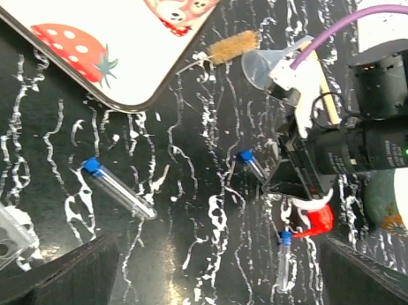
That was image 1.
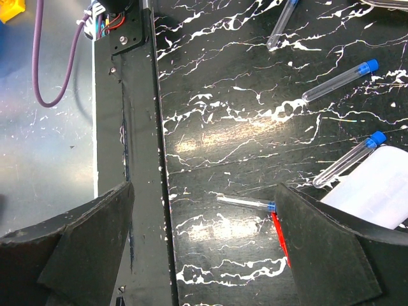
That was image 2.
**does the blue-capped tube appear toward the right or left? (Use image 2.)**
right

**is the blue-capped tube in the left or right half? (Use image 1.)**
left

